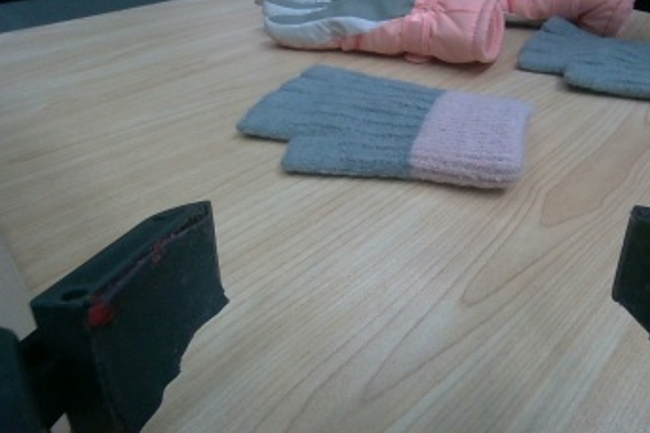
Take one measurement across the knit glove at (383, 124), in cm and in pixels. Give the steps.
Physical span ≈ 15.4 cm
Endpoints: (246, 114), (523, 136)
Span in the image = √((523 - 246)² + (136 - 114)²) = 278 px
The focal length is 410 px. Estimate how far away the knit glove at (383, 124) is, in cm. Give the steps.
Distance = focal length · physical span / span in the image = 410 · 15.4 / 278 = 22.7 cm
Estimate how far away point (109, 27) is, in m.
0.390
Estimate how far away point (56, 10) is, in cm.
126.9
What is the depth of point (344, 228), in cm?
18.0
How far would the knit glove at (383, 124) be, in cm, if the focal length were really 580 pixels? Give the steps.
Distance = focal length · physical span / span in the image = 580 · 15.4 / 278 = 32.1 cm
